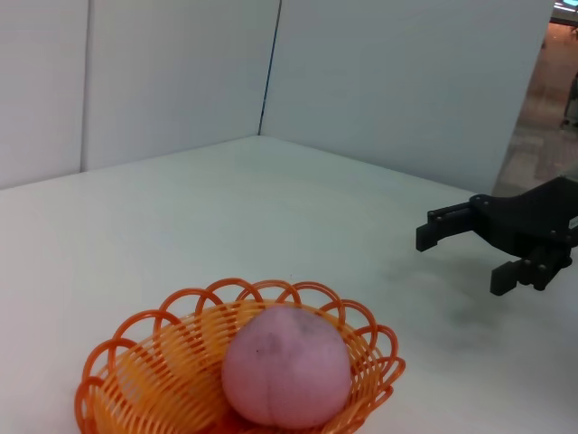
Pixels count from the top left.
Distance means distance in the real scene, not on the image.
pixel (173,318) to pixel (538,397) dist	23.0 centimeters.
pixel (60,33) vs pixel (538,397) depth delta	15.1 centimeters.
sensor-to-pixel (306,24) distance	82.5 centimeters.
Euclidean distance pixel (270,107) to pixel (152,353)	65.7 centimeters.
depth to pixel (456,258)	54.0 centimeters.
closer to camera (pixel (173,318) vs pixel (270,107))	Pixel (173,318).
